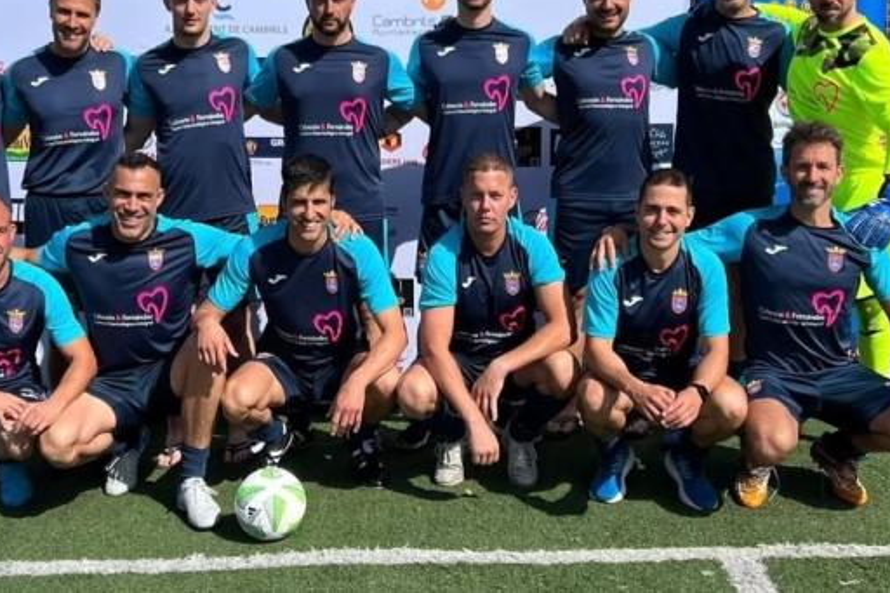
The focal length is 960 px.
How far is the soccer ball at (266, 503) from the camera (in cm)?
326.2
